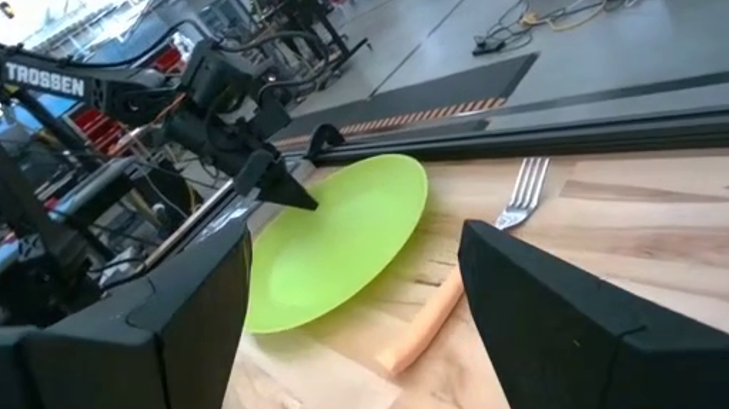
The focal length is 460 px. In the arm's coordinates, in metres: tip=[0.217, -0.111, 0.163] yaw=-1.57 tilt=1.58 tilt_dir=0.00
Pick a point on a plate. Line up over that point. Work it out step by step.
Plate: at (338, 245)
Where the gripper would land: below the picture
Offset right in the picture ≈ -0.106 m
Offset up in the picture ≈ 0.333 m
Picture right, in the arm's axes = (cos(yaw), sin(yaw)) = (cos(-1.57), sin(-1.57)) = (0.001, -1.000)
Picture up, in the arm's axes = (-sin(yaw), cos(yaw)) = (1.000, 0.001)
Move = offset right × picture right + offset up × picture up = -0.106 × (0.001, -1.000) + 0.333 × (1.000, 0.001) = (0.333, 0.106) m
Goal = tip + move = (0.217, -0.111) + (0.333, 0.106) = (0.550, -0.005) m
Distance to move = √(0.333² + 0.106²) = 0.349 m
Already lined up (within 0.02 m)? 0.349 ≥ 0.02, so no
